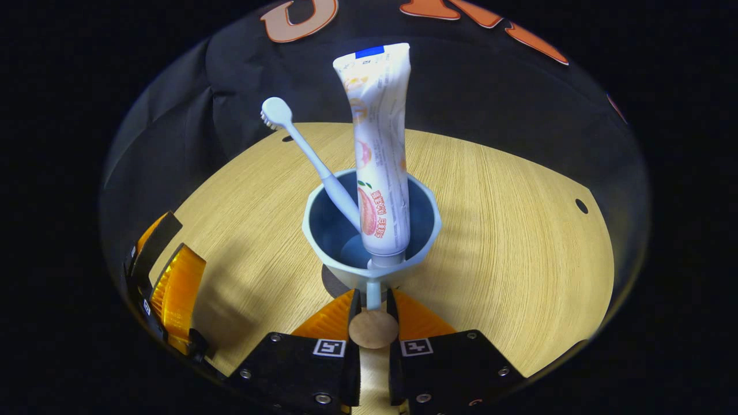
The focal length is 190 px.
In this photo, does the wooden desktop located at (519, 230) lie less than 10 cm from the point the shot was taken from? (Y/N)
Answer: N
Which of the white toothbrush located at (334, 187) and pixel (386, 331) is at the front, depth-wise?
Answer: pixel (386, 331)
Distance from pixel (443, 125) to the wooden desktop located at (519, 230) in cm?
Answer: 33.2
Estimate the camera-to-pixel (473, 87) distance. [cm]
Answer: 25.6
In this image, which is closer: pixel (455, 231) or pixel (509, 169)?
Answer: pixel (455, 231)
